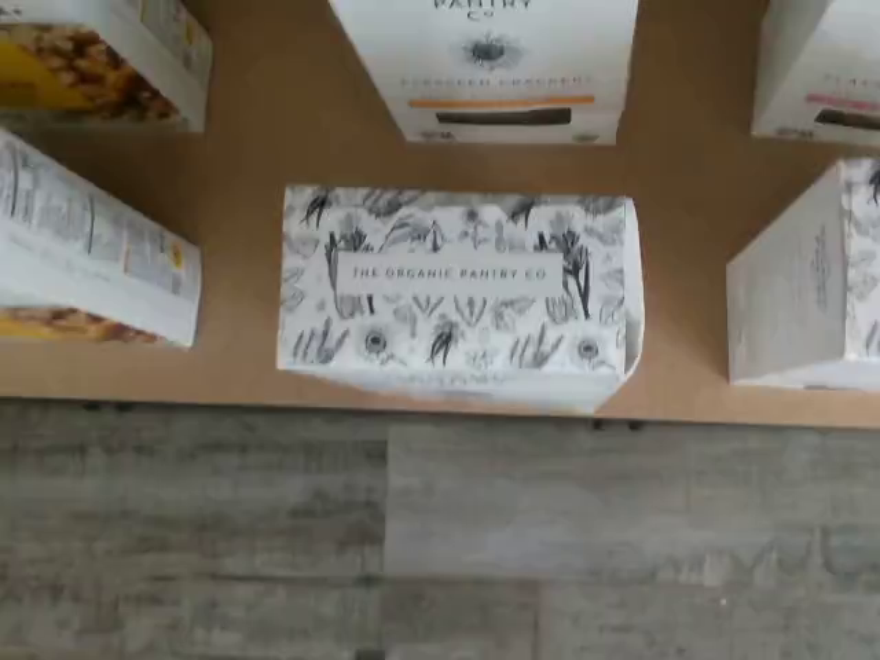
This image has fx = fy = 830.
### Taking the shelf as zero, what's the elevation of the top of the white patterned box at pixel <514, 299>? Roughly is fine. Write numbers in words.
nineteen centimetres

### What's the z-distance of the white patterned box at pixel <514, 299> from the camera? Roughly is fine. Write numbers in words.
twenty-seven centimetres

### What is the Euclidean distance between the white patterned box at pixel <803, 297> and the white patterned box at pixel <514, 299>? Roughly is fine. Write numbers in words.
twelve centimetres

